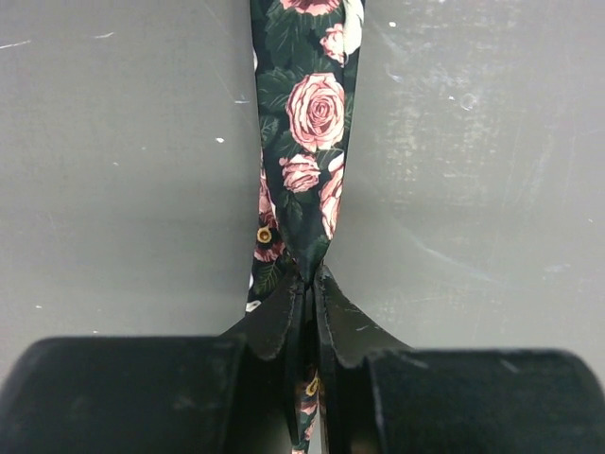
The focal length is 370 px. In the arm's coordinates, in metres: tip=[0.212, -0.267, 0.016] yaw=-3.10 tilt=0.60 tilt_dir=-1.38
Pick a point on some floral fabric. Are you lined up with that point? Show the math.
Floral fabric: pixel (305, 40)
Spot straight below the gripper: (310, 271)
Offset right in the picture ≈ 0.000 m
Offset up in the picture ≈ 0.084 m
Picture right, in the arm's axes = (cos(yaw), sin(yaw)) = (cos(-3.10), sin(-3.10)) = (-0.999, -0.042)
Picture up, in the arm's axes = (-sin(yaw), cos(yaw)) = (0.042, -0.999)
Move = offset right × picture right + offset up × picture up = 0.000 × (-0.999, -0.042) + 0.084 × (0.042, -0.999) = (0.004, -0.084) m
New position = tip + move = (0.212, -0.267) + (0.004, -0.084) = (0.216, -0.351) m
Distance to move = √(0.004² + (-0.084)²) = 0.084 m
Lined up (within 0.02 m)? 0.084 ≥ 0.02, so no
